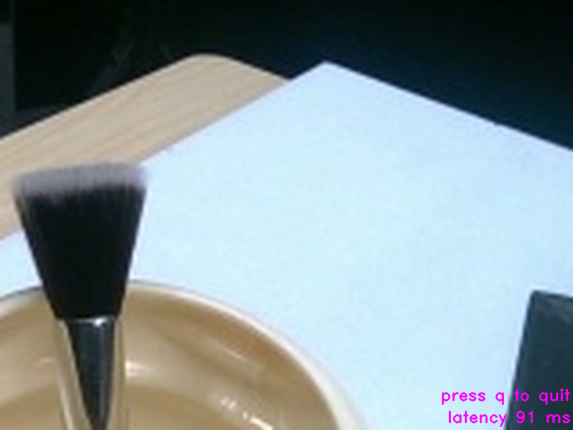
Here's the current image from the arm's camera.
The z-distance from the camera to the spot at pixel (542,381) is 0.099m.
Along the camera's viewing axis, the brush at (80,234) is 0.150m out.
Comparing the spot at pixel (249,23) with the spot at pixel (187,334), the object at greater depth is the spot at pixel (249,23).
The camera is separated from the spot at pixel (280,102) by 0.516m.
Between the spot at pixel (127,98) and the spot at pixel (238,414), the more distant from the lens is the spot at pixel (127,98).
